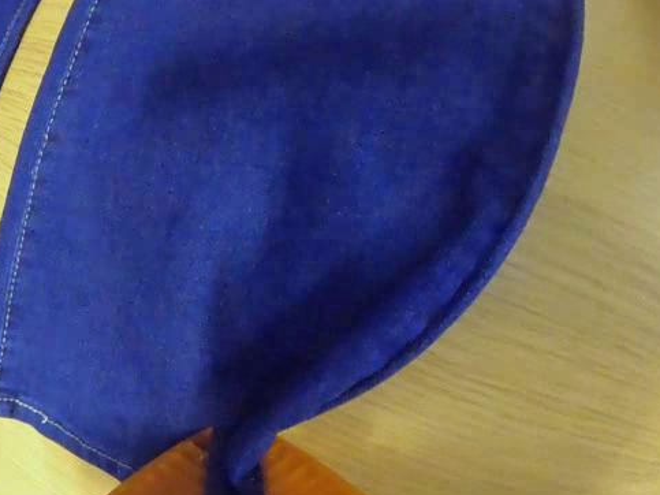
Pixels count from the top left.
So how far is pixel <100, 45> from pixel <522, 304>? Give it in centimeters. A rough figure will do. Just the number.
17
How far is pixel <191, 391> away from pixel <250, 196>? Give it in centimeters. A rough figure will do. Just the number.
7
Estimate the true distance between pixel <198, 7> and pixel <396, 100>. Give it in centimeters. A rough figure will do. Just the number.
8
